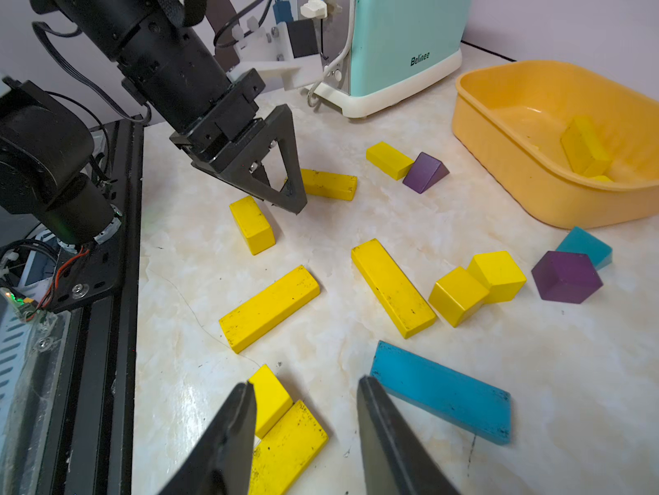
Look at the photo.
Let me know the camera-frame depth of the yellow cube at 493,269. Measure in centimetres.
23.2 cm
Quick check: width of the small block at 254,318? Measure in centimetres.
3.2 cm
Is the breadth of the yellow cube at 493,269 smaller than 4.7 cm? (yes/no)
yes
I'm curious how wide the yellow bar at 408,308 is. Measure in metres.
0.033 m
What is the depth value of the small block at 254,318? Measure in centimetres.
24.3 cm
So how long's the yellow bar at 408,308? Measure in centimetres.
9.1 cm
